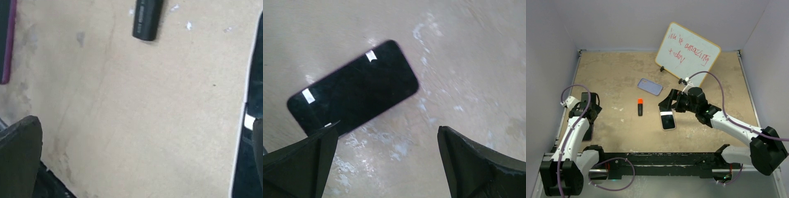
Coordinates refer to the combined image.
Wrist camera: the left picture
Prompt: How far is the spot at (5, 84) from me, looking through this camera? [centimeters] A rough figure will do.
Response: About 55 centimeters

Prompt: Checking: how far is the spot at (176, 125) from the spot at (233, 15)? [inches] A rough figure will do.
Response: About 4 inches

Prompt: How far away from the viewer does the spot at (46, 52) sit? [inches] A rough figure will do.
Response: About 18 inches

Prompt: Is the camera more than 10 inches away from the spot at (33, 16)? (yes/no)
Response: Yes

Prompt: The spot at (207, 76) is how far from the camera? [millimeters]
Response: About 276 millimeters

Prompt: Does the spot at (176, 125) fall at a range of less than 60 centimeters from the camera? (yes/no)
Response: Yes

